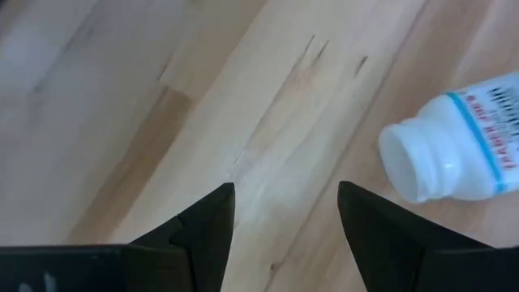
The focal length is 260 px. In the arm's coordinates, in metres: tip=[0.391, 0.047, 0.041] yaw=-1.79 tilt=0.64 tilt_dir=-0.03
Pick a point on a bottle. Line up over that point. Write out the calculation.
Bottle: pixel (449, 150)
Spot straight below the gripper: (291, 203)
Error right in the image ≈ 0.068 m
Error up in the image ≈ 0.017 m
Image right, in the arm's axes = (cos(yaw), sin(yaw)) = (cos(-1.79), sin(-1.79)) = (-0.217, -0.976)
Image up, in the arm's axes = (-sin(yaw), cos(yaw)) = (0.976, -0.217)
Move = error right * image right + error up * image up = 0.068 * (-0.217, -0.976) + 0.017 * (0.976, -0.217) = (0.002, -0.070) m
New position = tip + move = (0.391, 0.047) + (0.002, -0.070) = (0.393, -0.023) m
Length of the move = sqrt(0.002^2 + (-0.070)^2) = 0.070 m
Lined up already (within 0.02 m)? 0.070 >= 0.02, so no
